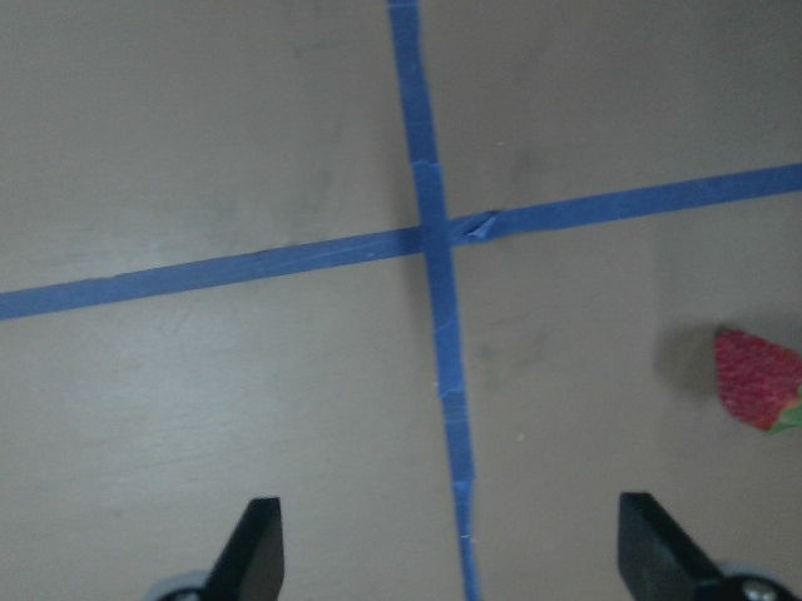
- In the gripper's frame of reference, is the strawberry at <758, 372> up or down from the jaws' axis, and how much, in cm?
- It's 2.8 cm up.
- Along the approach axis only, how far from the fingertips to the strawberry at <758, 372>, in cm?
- About 4.9 cm, forward only.
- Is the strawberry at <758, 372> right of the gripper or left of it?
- Confirmed: right.
